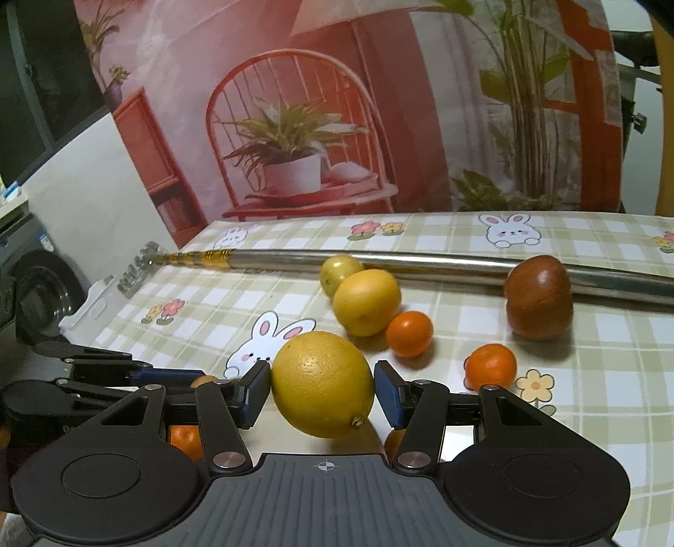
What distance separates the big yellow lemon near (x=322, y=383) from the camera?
About 0.126 meters.

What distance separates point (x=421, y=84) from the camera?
About 0.448 meters.

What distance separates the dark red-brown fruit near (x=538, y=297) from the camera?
About 0.183 meters.

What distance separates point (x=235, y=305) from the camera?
About 0.382 meters.

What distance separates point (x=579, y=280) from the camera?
About 0.209 meters.

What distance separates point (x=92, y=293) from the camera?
About 1.107 meters.

